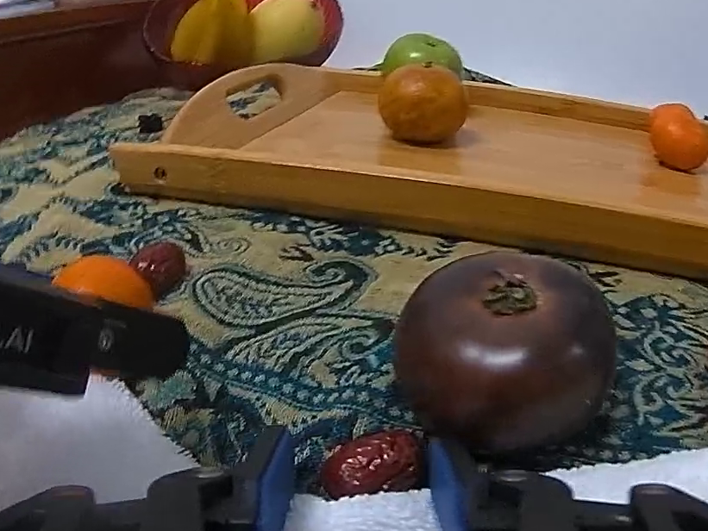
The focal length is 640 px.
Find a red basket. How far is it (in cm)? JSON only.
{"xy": [164, 15], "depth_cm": 66.2}
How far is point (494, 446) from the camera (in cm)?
16.8
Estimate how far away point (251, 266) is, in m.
0.261
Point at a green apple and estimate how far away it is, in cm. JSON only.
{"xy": [418, 46], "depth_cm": 42.5}
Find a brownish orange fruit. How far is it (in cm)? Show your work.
Pixel: (422, 105)
Edges: (378, 104), (467, 104)
Span in pixels = 467 - 378 = 89 px
True span ≈ 5.3 cm
Depth = focal length · true span / span in pixels = 640 · 5.3 / 89 = 38.1 cm
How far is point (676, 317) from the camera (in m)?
0.234
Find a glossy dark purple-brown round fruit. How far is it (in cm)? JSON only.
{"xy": [504, 346], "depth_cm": 16.4}
